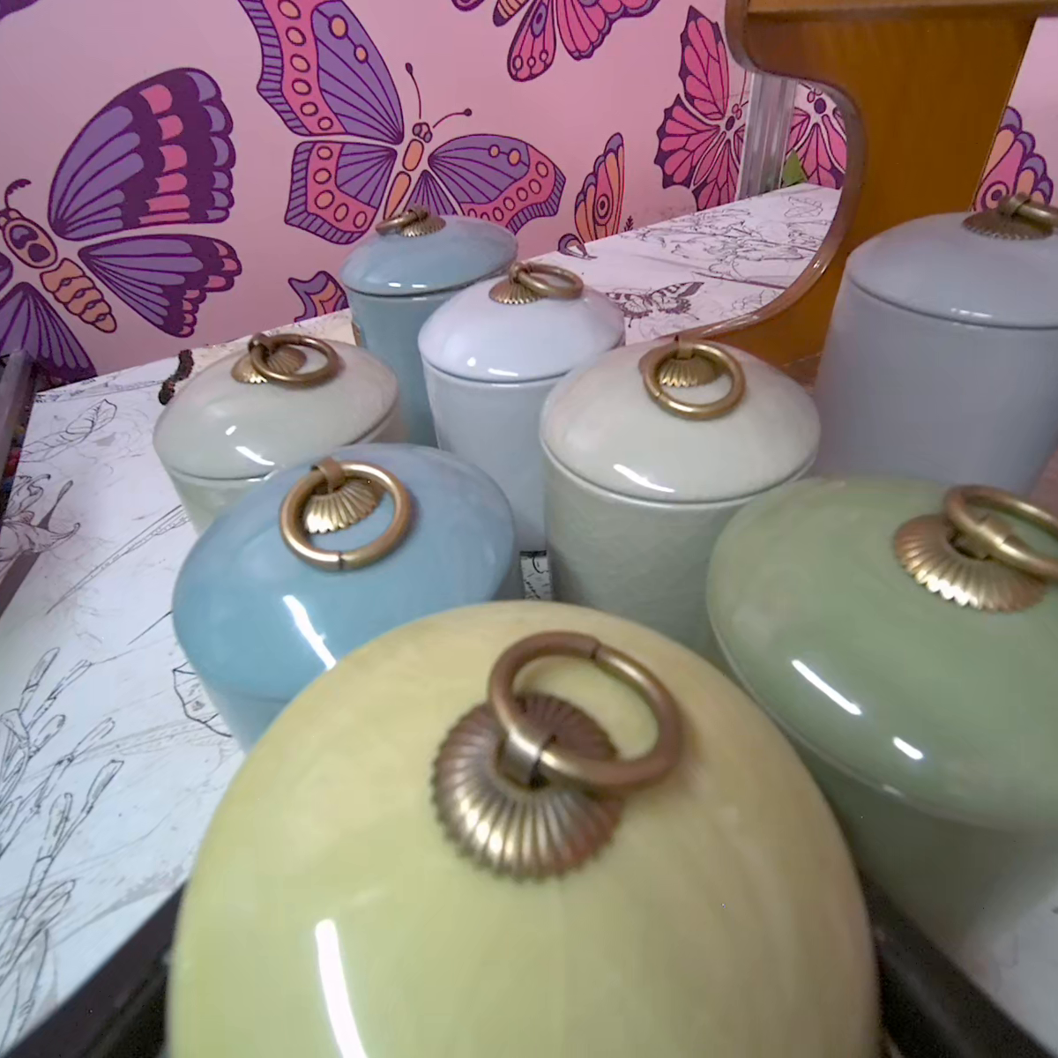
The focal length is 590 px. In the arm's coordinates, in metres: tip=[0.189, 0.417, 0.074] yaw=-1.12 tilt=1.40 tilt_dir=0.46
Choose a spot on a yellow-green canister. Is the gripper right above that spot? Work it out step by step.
Yellow-green canister: pixel (515, 871)
Spot straight below the gripper: (526, 858)
Error right in the image: about 0.002 m
Error up in the image: about -0.021 m
Image right, in the arm's axes = (cos(yaw), sin(yaw)) = (cos(-1.12), sin(-1.12)) = (0.436, -0.900)
Image up, in the arm's axes = (-sin(yaw), cos(yaw)) = (0.900, 0.436)
Move = error right * image right + error up * image up = 0.002 * (0.436, -0.900) + (-0.021) * (0.900, 0.436) = (-0.018, -0.011) m
Goal = tip + move = (0.189, 0.417) + (-0.018, -0.011) = (0.171, 0.406) m
Distance to move = sqrt((-0.018)^2 + (-0.011)^2) = 0.021 m
Lined up (within 0.02 m)? 0.021 >= 0.02, so no
